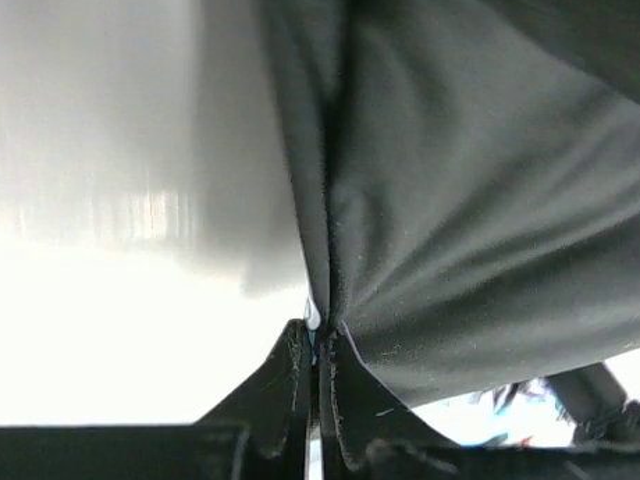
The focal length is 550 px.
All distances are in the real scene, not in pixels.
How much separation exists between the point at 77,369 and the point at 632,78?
177 mm

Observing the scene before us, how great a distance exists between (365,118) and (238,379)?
139 mm

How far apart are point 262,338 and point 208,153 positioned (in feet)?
0.336

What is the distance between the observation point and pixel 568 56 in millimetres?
132

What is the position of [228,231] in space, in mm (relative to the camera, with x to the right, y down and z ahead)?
(-23, -2, 137)

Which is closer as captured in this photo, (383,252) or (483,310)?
(383,252)

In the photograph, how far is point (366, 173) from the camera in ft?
0.432

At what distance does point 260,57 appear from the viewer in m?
0.099

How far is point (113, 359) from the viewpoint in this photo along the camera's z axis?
0.535 feet

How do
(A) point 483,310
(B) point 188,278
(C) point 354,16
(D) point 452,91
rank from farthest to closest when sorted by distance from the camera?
(A) point 483,310 → (B) point 188,278 → (D) point 452,91 → (C) point 354,16

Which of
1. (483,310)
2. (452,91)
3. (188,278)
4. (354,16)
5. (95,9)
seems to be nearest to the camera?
(95,9)

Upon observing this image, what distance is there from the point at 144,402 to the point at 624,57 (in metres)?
0.189

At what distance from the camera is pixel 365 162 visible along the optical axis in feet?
0.424

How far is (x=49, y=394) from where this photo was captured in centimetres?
16.3

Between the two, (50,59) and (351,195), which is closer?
(50,59)

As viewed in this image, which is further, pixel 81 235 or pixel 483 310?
pixel 483 310

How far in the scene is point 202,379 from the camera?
205 mm

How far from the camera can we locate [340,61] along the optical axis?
0.361ft

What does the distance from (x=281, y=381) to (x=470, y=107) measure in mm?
78

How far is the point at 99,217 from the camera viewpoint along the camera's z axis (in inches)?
4.45

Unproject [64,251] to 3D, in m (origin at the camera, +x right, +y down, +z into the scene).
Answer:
(-0.055, 0.002, 0.116)

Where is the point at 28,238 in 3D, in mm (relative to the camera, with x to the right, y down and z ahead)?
(-59, 0, 109)
